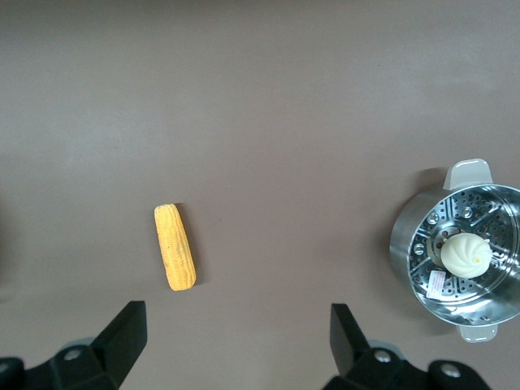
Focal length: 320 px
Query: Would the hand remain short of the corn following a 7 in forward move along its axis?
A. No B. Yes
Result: B. Yes
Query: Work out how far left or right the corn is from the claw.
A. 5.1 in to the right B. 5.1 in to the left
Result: B. 5.1 in to the left
